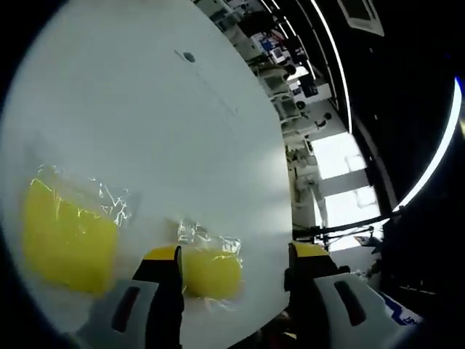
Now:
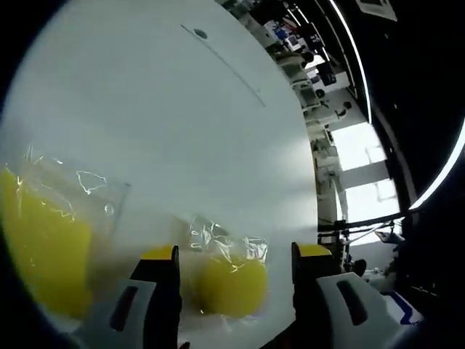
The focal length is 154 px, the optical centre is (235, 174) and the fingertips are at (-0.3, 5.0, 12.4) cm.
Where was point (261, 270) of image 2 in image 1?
[234, 261]
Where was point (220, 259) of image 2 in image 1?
[202, 250]
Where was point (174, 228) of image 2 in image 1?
[166, 227]
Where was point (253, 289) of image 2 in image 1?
[228, 276]
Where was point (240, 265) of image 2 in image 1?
[217, 256]
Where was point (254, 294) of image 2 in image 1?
[230, 282]
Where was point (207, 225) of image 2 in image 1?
[193, 223]
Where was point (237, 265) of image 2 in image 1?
[215, 255]
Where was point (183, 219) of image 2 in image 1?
[175, 221]
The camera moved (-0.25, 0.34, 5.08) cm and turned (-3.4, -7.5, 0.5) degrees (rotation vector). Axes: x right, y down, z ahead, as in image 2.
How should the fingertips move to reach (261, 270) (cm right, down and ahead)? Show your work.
In image 1: (234, 261)
Lens distortion: too large to triangulate
Depth ≈ 15.0 cm
Right of the camera ≈ 2.9 cm
Down from the camera ≈ 10.9 cm
Offset = (right, down, depth) − fingertips = (2.9, 10.9, 15.0) − (-0.3, 5.0, 12.4) = (3.2, 5.9, 2.6) cm
Would the fingertips close on that exact spot? no
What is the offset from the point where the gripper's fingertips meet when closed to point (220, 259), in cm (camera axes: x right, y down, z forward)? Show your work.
In image 1: (202, 250)
Lens distortion: significant, but it mostly cancels in the depth
Corrected for the turn = (202, 250) rotated by (3.4, 7.5, -0.5) degrees = (224, 238)
Shift in y = 238 − 259 = -21 px
Pixels from centre = 238 − 174 = 64 px
Depth = (focal length × move down − pixels from centre × move ahead) ÷ shift = (154 × 0.34 − 64 × 5.08) ÷ (-21) = (52.36 − 325.12) ÷ (-21) = -272.76 ÷ (-21) = 13.0 cm
Right of the camera ≈ -1.4 cm
Down from the camera ≈ 8.1 cm
Offset = (right, down, depth) − fingertips = (-1.4, 8.1, 13.0) − (-0.3, 5.0, 12.4) = (-1.1, 3.1, 0.6) cm
Would the fingertips close on that exact spot? no
